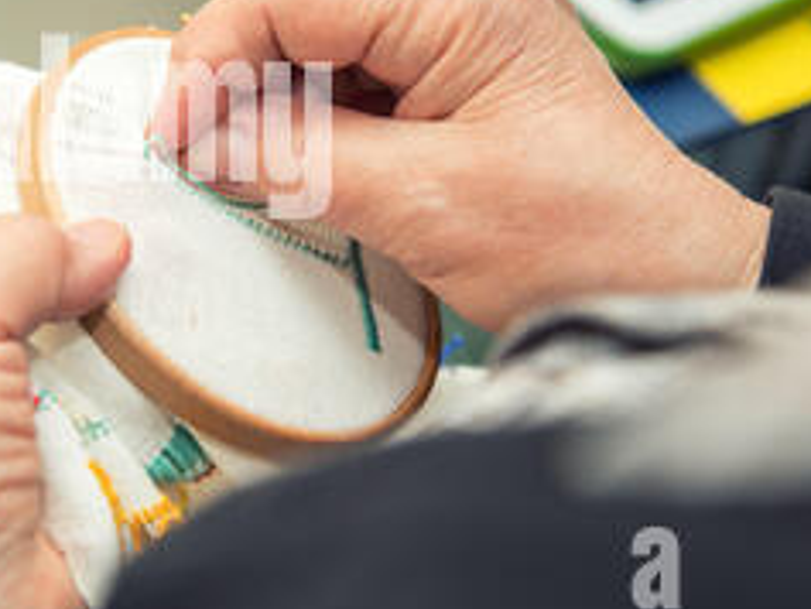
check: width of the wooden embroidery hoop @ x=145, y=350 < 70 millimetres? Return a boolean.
False
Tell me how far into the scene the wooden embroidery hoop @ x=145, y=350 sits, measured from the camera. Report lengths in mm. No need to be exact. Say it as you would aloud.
Five hundred fifty-four millimetres.
